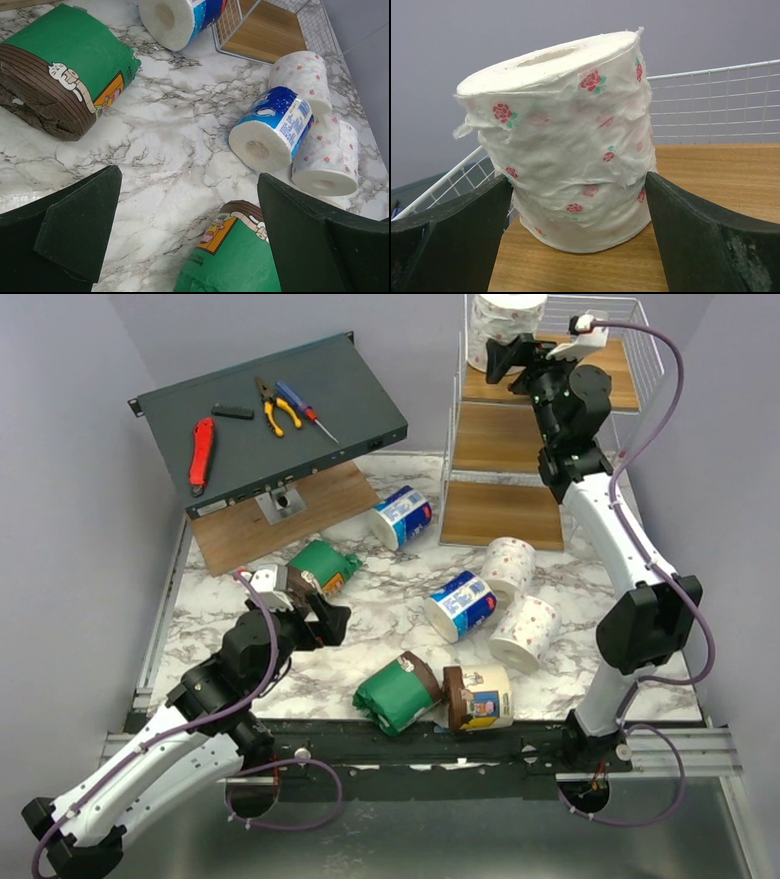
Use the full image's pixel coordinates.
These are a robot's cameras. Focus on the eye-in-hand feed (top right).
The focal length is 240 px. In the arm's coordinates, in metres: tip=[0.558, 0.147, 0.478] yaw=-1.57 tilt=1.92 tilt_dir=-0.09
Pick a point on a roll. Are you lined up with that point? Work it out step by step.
Roll: at (564, 140)
Where the gripper would land if lowered straight down: (577, 178)
Offset right in the image ≈ 0.008 m (as if seen from straight overhead; perspective puts the point's pixel left of the landing spot)
Offset up in the image ≈ -0.031 m (as if seen from straight overhead; perspective puts the point's pixel above the landing spot)
Image right, in the arm's axes = (cos(yaw), sin(yaw)) = (cos(-1.57), sin(-1.57)) = (0.001, -1.000)
Image up, in the arm's axes = (-sin(yaw), cos(yaw)) = (1.000, 0.001)
Move = offset right × image right + offset up × image up = 0.008 × (0.001, -1.000) + (-0.031) × (1.000, 0.001) = (-0.031, -0.008) m
New position = tip + move = (0.558, 0.147) + (-0.031, -0.008) = (0.527, 0.139) m
Distance to move = √((-0.031)² + (-0.008)²) = 0.032 m
Lined up (within 0.02 m)? 0.032 ≥ 0.02, so no
